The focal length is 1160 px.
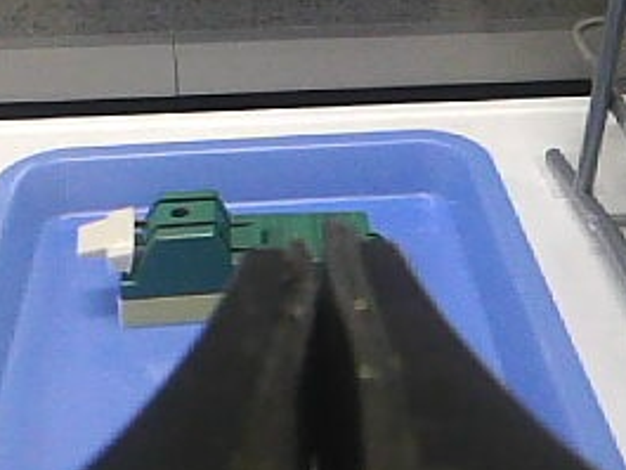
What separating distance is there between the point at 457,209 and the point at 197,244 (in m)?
0.159

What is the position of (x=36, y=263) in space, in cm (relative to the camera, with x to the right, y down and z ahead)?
(-14.1, 1.4, 60.1)

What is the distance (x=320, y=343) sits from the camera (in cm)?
11.3

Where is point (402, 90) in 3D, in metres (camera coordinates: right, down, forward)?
(0.059, -0.094, 0.756)

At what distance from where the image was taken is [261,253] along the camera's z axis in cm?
11.3

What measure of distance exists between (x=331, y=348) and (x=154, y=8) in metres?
0.626

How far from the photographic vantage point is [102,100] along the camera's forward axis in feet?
2.465

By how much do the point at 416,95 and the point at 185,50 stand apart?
0.508ft

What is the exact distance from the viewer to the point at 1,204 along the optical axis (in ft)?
1.957

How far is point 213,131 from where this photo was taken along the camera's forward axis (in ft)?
2.393

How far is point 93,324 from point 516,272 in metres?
0.199

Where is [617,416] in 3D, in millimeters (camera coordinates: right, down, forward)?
(128, 75, 507)

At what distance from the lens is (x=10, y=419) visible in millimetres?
507

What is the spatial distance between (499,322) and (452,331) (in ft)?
1.465

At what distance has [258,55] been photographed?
736 mm

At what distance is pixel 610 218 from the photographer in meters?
0.592

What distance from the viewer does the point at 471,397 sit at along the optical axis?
0.087 meters

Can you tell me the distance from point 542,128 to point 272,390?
64.8cm
